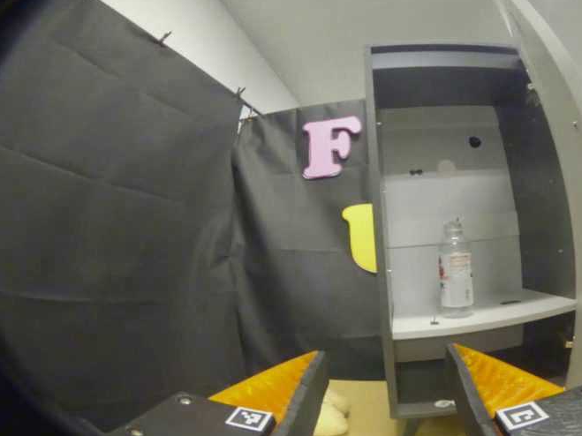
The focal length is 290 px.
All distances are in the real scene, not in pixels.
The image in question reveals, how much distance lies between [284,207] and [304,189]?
0.453 ft

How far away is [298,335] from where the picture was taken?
3.569 feet

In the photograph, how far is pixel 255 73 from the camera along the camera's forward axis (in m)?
2.486

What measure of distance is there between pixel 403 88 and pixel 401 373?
0.876 meters

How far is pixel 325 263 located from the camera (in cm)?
114.7

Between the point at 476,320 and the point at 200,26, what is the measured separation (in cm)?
248.7

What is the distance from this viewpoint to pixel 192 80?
121.7 cm

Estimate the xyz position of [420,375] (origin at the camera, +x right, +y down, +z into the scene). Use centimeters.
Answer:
(29.2, 47.2, 56.8)

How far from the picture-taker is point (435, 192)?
0.711 m

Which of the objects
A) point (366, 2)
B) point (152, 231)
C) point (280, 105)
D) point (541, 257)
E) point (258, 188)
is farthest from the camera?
point (280, 105)

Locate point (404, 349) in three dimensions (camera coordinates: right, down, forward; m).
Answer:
(0.282, 0.421, 0.661)

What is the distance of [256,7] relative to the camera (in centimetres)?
187.0

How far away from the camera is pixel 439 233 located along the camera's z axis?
2.265ft

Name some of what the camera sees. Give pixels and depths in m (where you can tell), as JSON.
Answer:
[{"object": "cream plush toy", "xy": [332, 423]}, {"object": "clear bottle", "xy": [457, 269]}, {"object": "grey cabinet", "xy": [432, 84], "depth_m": 0.593}]

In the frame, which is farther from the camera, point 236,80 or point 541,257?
point 236,80

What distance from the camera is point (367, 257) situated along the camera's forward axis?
3.659ft

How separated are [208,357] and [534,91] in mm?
1427

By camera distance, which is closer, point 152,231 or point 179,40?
point 152,231
